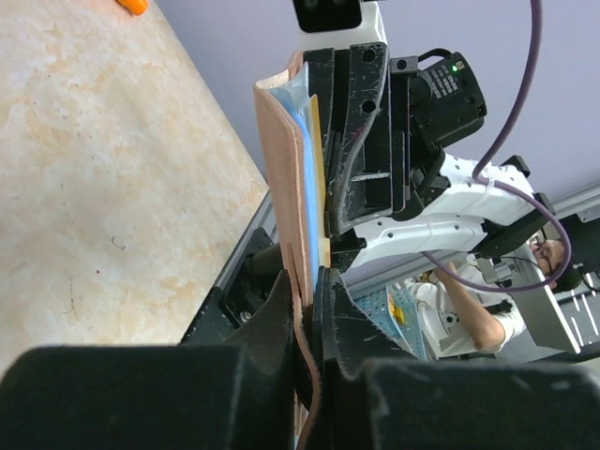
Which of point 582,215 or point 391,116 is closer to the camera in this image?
point 391,116

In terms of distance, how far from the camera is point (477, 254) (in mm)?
573

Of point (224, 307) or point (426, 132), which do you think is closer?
point (426, 132)

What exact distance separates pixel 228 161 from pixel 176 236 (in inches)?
9.11

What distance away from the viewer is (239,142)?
72.4cm

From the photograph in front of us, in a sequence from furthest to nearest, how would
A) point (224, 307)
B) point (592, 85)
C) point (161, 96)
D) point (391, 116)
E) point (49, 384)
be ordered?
1. point (592, 85)
2. point (161, 96)
3. point (224, 307)
4. point (391, 116)
5. point (49, 384)

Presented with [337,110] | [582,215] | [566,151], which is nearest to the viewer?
[337,110]

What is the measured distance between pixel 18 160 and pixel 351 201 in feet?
0.852

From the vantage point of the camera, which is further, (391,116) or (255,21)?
(255,21)

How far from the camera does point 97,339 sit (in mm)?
306

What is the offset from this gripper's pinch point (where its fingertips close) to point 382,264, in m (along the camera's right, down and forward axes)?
(0.175, 0.068, 0.733)

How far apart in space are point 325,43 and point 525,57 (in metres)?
0.560

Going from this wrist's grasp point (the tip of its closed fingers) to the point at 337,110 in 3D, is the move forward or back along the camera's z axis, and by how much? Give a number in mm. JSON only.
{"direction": "forward", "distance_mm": 82}

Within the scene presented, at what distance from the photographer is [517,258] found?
0.983m

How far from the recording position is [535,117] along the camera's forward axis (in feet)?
2.286

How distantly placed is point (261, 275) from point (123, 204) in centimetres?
19.4

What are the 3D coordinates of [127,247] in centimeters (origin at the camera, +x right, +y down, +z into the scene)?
(-15.7, 2.0, 37.5)

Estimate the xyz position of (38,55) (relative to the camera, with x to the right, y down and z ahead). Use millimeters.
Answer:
(-239, -155, 374)

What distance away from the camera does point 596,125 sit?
690mm

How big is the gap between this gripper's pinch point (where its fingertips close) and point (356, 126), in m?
0.104

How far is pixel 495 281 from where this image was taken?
1033mm

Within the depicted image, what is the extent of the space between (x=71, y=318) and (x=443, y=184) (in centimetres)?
34.4

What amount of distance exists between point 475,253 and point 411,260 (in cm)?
30.9

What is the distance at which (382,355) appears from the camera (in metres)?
0.079

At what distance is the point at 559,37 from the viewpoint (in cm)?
62.7

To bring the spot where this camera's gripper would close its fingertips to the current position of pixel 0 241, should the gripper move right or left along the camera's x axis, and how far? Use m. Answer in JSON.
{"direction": "left", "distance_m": 0.203}

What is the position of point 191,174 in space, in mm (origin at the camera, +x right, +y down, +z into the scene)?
(-140, -65, 530)
